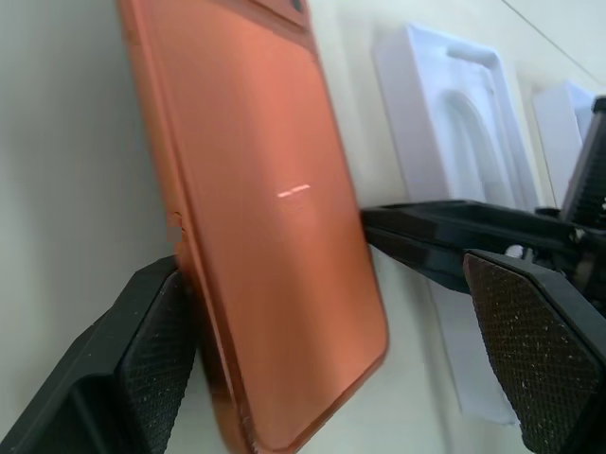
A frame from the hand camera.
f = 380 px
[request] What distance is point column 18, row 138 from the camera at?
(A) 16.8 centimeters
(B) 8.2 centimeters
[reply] (B) 8.2 centimeters
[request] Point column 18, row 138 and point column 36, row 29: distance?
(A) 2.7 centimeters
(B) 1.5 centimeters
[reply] (A) 2.7 centimeters
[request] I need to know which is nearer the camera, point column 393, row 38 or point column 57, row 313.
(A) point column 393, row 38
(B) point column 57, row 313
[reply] (B) point column 57, row 313
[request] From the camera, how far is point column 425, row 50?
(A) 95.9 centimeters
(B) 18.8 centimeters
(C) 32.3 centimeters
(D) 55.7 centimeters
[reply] (B) 18.8 centimeters
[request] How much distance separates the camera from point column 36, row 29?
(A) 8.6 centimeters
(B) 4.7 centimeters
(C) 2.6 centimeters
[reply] (A) 8.6 centimeters
